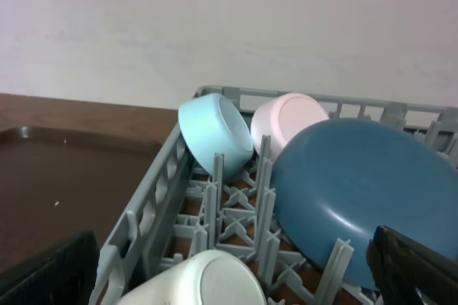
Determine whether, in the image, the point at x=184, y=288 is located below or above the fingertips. In the image, the point at x=184, y=288 is below the fingertips.
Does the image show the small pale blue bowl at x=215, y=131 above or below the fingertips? In the image, the small pale blue bowl at x=215, y=131 is above the fingertips.
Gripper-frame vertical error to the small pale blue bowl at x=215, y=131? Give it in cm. The gripper's vertical error to the small pale blue bowl at x=215, y=131, expressed in its own frame, is 4.2 cm down.
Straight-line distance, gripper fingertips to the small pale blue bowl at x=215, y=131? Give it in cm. The small pale blue bowl at x=215, y=131 is 23.4 cm away.
